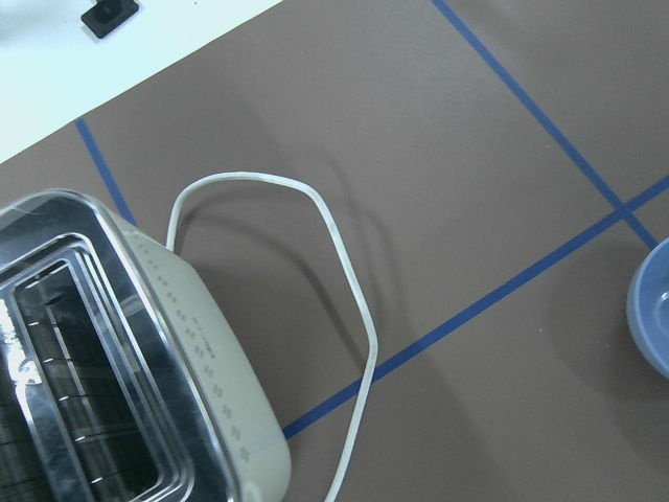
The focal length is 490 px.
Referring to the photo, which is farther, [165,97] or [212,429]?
[165,97]

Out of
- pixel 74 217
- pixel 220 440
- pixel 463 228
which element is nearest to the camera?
pixel 220 440

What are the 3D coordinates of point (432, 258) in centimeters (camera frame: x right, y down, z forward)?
(9.1, 0.5, 45.2)

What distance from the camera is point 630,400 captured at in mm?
406

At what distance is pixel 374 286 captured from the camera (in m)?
0.449

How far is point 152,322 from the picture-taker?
273mm

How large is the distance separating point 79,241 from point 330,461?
26.4 cm

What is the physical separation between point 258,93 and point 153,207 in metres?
0.163

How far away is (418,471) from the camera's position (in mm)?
403

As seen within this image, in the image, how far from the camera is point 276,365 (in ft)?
1.430

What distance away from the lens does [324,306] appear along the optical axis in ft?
1.467

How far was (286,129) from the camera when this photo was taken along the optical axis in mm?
501

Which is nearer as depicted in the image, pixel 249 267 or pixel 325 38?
pixel 249 267

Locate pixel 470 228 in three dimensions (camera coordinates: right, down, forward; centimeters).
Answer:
(12.8, -2.3, 45.7)

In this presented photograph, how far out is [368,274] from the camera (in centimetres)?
45.2

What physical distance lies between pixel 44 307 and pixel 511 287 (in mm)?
372

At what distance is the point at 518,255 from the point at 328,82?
0.860ft

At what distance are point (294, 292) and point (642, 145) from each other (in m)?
0.362

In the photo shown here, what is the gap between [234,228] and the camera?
0.476 meters

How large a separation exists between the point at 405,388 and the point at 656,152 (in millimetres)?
330

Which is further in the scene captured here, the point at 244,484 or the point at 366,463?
the point at 366,463

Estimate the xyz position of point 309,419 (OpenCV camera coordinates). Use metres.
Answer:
(-0.021, 0.145, 0.421)

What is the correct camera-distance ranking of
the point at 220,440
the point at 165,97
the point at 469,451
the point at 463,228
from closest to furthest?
the point at 220,440, the point at 469,451, the point at 463,228, the point at 165,97
